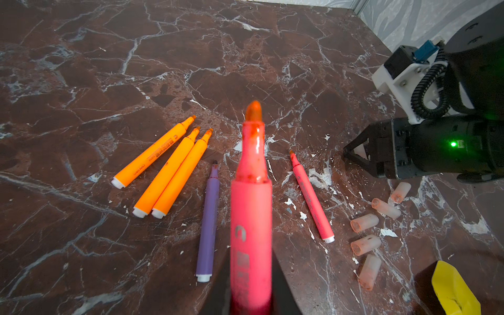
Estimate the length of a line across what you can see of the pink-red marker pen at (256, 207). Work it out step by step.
Physical size ≈ 1.4 cm
Endpoints: (231, 207), (271, 208)
Apparent size = √((271 - 231)² + (208 - 207)²) = 40 px
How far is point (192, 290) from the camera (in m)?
0.173
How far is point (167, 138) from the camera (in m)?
0.221
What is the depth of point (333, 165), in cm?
28.3
